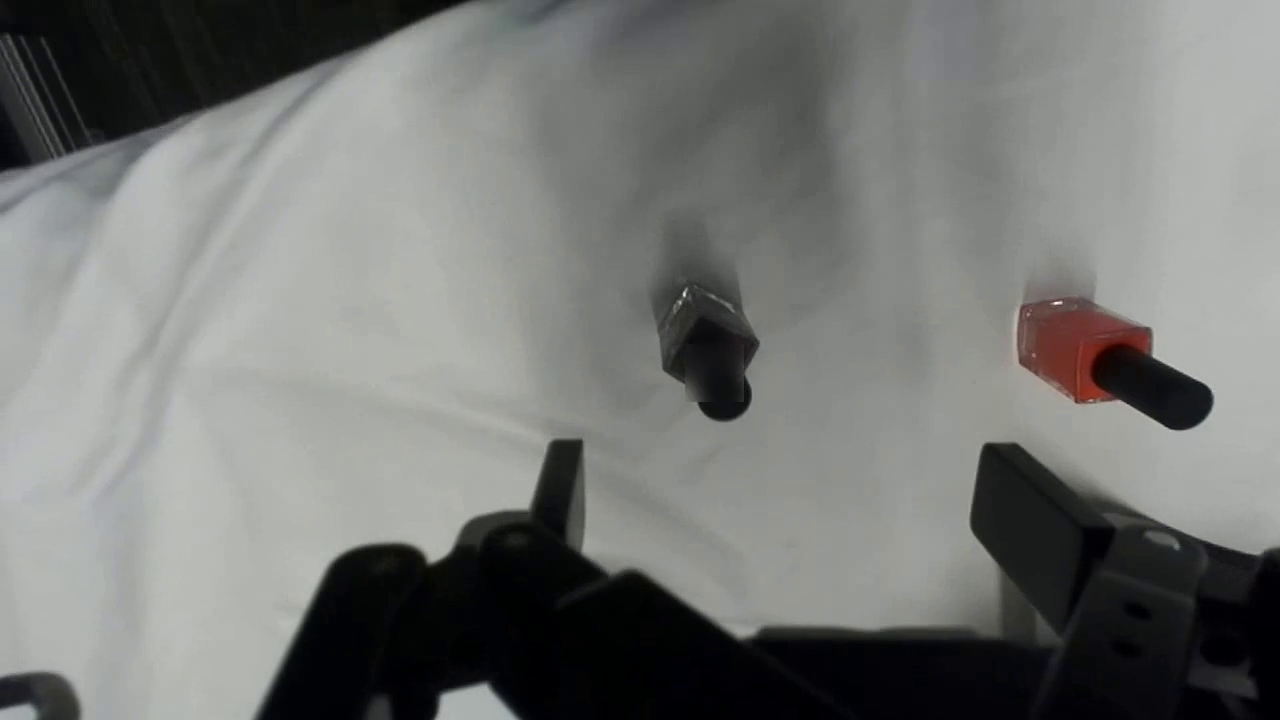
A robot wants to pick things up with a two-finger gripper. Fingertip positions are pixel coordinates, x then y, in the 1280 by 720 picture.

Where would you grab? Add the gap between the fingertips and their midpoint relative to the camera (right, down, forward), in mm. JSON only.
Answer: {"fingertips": [[661, 393], [761, 323]], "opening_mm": 43, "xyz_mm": [23, -2, 257]}

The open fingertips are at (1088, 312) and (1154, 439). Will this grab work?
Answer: Yes

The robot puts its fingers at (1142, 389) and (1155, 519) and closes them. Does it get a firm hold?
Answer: No

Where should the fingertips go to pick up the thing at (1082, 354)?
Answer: [[1050, 392], [1210, 349]]

